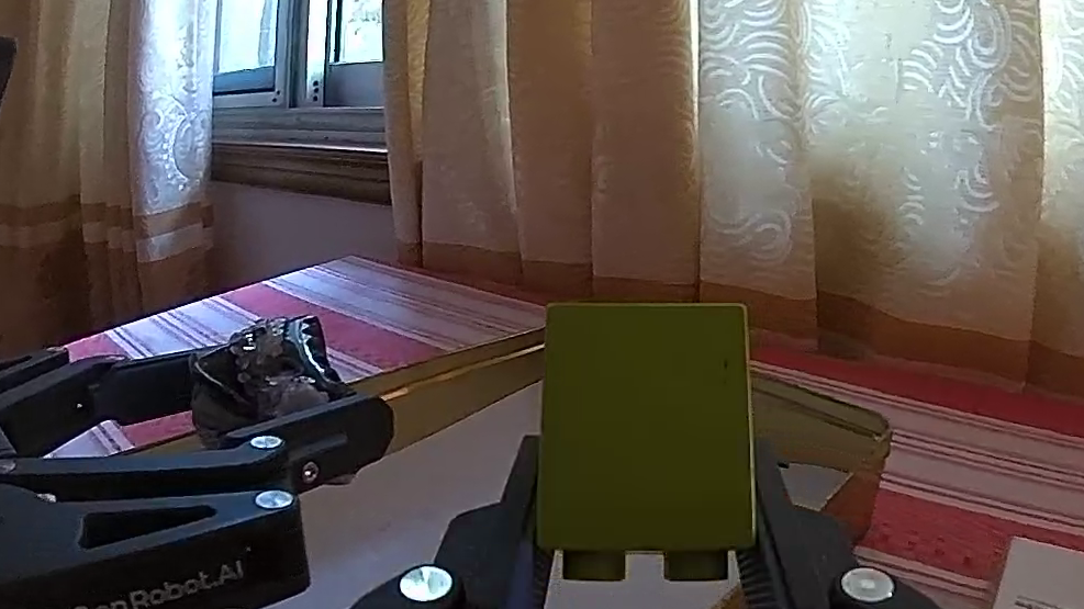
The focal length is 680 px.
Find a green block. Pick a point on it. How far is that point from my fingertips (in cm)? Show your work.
Where the fingertips would meet: pixel (645, 468), depth ≈ 12.9 cm
Green block: pixel (646, 405), depth ≈ 9.6 cm
Forward = object depth - fingertip depth = 9.6 - 12.9 = -3.3 cm
Right of the fingertips ≈ 0.0 cm
Down from the fingertips ≈ -1.9 cm
Straight-line distance = sqrt(forward^2 + right^2 + down^2) = sqrt((-3.3)^2 + 0.0^2 + (-1.9)^2) = 3.8 cm
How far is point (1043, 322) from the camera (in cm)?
42.0
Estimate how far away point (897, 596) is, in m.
0.074
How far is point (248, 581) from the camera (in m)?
0.096
